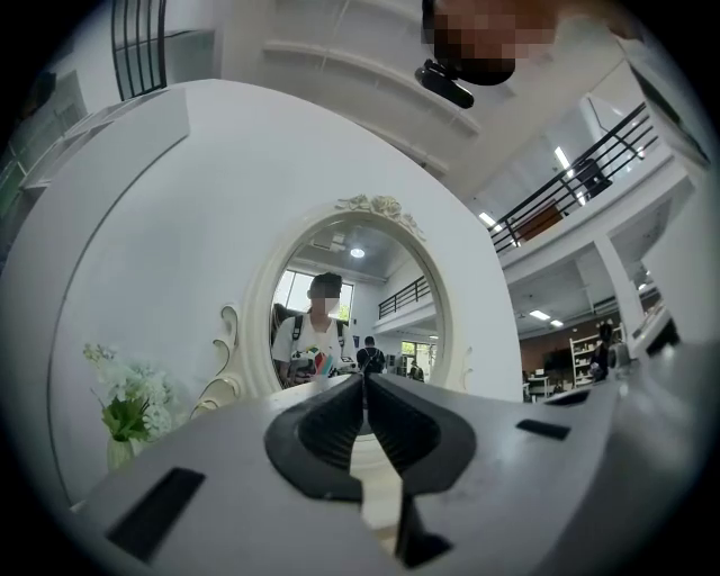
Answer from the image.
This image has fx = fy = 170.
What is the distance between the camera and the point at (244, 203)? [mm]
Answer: The point at (244, 203) sits about 371 mm away.
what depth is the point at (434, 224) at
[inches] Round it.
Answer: Roughly 27 in from the viewpoint.
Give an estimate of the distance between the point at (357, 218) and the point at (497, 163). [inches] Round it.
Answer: My estimate is 196 in.
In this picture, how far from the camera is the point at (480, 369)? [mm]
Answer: It's roughly 460 mm from the lens.
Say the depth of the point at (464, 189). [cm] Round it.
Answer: Somewhere near 380 cm.
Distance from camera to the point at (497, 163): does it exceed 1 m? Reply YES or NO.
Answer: YES
